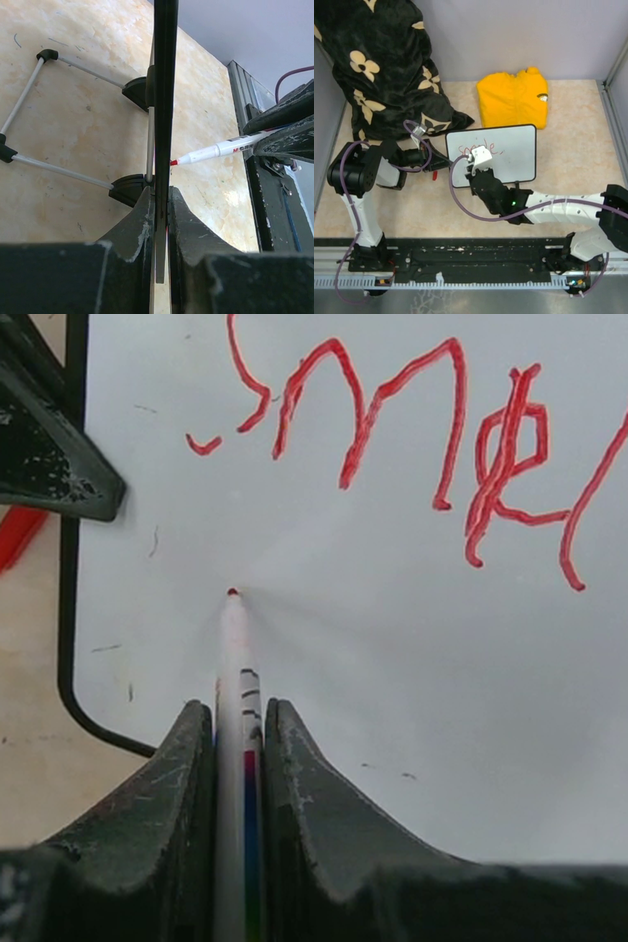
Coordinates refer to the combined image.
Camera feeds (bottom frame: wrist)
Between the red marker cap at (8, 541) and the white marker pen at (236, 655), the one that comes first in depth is the white marker pen.
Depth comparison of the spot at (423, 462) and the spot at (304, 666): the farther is the spot at (304, 666).
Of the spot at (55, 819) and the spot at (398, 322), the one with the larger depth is the spot at (55, 819).
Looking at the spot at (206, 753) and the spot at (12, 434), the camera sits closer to the spot at (206, 753).
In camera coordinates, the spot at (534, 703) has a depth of 7.8 inches.
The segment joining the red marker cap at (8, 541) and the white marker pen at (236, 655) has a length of 6.8 inches.
